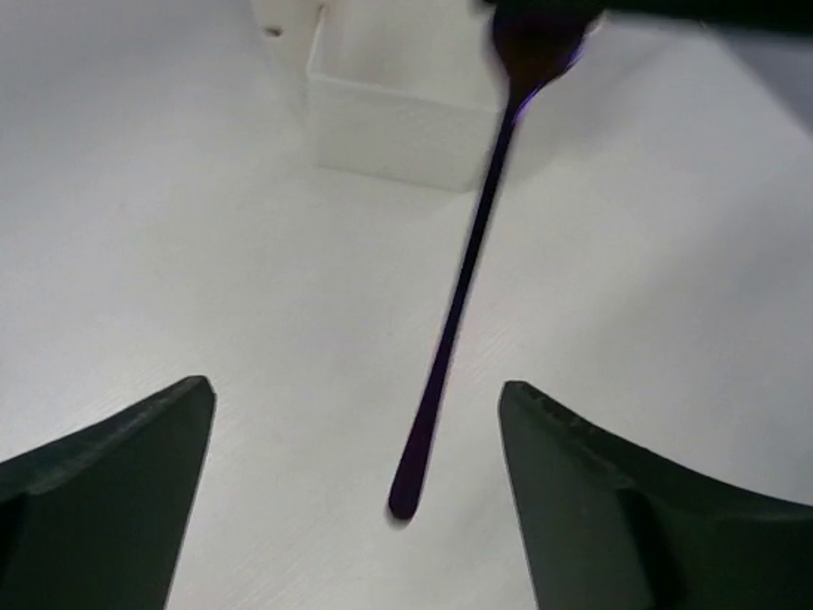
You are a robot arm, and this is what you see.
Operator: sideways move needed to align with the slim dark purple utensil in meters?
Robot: 0.042 m to the right
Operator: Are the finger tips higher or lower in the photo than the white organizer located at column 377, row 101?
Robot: lower
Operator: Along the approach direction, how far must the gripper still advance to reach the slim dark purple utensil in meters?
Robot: 0.052 m
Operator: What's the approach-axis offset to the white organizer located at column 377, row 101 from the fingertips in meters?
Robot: 0.243 m
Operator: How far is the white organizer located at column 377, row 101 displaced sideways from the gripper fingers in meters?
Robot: 0.005 m to the right
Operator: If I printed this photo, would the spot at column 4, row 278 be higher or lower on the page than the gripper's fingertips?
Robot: higher
